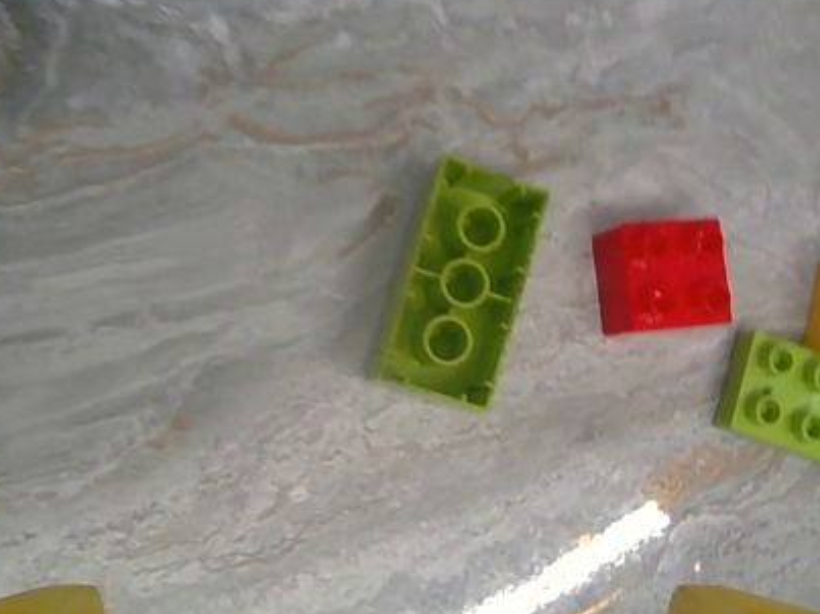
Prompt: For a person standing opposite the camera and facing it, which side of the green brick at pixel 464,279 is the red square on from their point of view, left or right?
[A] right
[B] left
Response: B

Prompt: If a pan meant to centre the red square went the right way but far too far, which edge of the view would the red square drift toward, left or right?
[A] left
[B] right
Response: A

